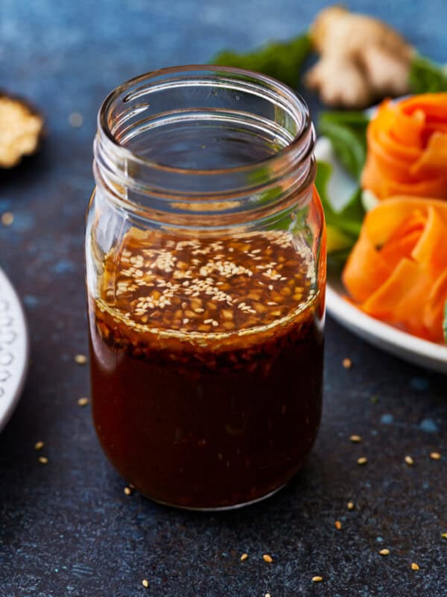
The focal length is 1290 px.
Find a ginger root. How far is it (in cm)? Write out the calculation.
Location: (357, 59)
Edge pixels: (311, 33), (408, 88)
Apparent span = sqrt((408 - 311)^2 + (88 - 33)^2) = 112 px
True span ≈ 5.7 cm
Depth = focal length * true span / apparent span = 1290 * 5.7 / 112 = 65.7 cm
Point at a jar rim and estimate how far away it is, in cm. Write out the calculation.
Location: (211, 70)
Edge pixels: (97, 116), (309, 116)
Apparent span = 309 - 97 = 212 px
True span ≈ 6.6 cm
Depth = focal length * true span / apparent span = 1290 * 6.6 / 212 = 40.2 cm
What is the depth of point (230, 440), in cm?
42.1
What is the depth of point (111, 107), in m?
0.41
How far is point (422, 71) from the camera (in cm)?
59.5
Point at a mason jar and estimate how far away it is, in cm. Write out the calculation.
Location: (205, 286)
Edge pixels: (202, 66), (208, 507)
Apparent span = sqrt((208 - 202)^2 + (507 - 66)^2) = 441 px
True span ≈ 14.2 cm
Depth = focal length * true span / apparent span = 1290 * 14.2 / 441 = 41.5 cm
